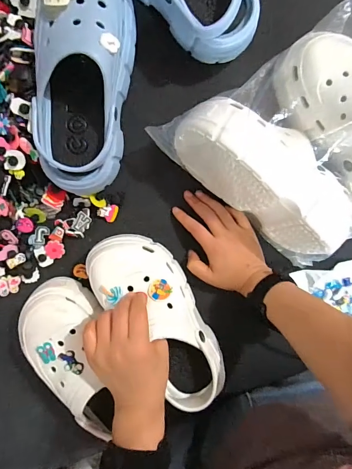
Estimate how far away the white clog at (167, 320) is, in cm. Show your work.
Opposite edges: (105, 238), (217, 396)
Real size ≈ 24.7 cm
Apparent size = sqrt((217 - 105)^2 + (396 - 238)^2) = 194 px
Focal length ≈ 330 px
Distance from the camera = focal length * real size / apparent size = 330 * 24.7 / 194 = 42.0 cm
